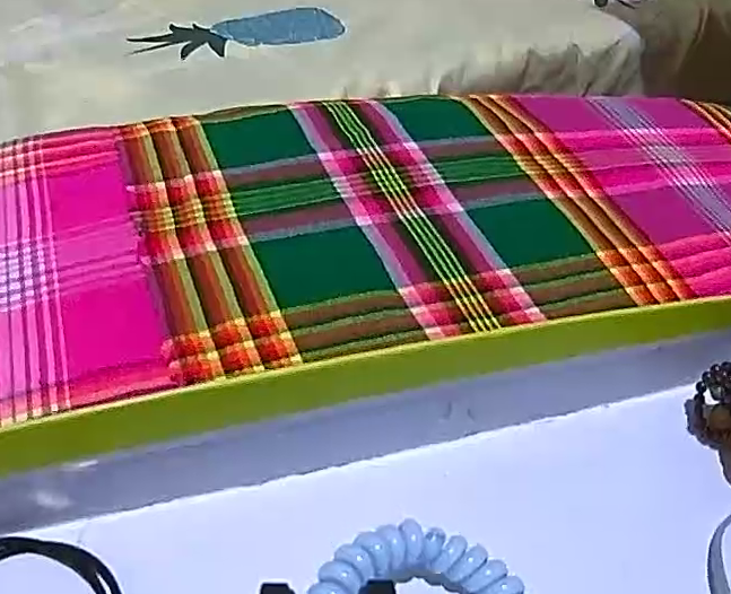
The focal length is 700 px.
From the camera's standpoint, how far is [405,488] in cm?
15.5

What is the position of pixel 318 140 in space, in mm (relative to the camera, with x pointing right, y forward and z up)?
(-18, 263, 61)

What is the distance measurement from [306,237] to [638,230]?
12.7 centimetres

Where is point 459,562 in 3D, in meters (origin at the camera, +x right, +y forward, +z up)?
(0.020, 0.135, -0.054)

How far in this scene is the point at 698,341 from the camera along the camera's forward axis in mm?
179

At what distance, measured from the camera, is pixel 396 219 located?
0.234 m

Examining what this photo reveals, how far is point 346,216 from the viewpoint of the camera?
0.232m

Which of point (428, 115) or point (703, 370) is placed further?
point (428, 115)

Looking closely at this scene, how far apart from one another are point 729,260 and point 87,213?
23.7 cm

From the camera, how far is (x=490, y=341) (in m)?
0.152

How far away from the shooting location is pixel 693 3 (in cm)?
80.7

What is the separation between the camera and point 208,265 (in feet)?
0.677

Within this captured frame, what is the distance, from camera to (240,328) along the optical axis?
19.0cm

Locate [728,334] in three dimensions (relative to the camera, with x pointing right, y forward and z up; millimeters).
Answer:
(104, 181, -7)

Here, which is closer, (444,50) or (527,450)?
(527,450)

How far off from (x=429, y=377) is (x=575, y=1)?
70.6cm

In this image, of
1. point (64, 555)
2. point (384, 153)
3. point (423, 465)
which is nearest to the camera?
point (64, 555)

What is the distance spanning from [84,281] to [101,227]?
0.084 feet

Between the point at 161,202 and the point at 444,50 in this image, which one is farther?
the point at 444,50

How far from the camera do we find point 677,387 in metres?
0.187

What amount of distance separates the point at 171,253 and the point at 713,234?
208 millimetres

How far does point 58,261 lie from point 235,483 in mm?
101

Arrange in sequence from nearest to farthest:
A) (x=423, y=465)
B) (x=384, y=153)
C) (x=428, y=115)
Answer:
(x=423, y=465) < (x=384, y=153) < (x=428, y=115)
